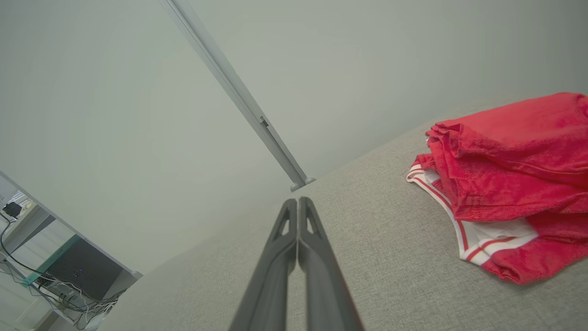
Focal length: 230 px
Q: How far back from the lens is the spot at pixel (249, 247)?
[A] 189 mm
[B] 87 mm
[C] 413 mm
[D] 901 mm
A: [C] 413 mm
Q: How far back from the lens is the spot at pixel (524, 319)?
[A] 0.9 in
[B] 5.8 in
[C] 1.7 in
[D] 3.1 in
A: [B] 5.8 in
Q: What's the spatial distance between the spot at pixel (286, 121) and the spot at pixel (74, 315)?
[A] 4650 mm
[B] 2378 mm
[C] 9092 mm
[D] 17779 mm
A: [B] 2378 mm
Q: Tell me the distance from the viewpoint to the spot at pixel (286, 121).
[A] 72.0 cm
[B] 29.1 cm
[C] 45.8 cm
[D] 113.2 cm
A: [A] 72.0 cm
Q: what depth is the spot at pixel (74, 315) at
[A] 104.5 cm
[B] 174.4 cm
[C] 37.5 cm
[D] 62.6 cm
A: [B] 174.4 cm
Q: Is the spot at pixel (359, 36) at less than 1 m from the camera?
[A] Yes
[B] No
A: [A] Yes
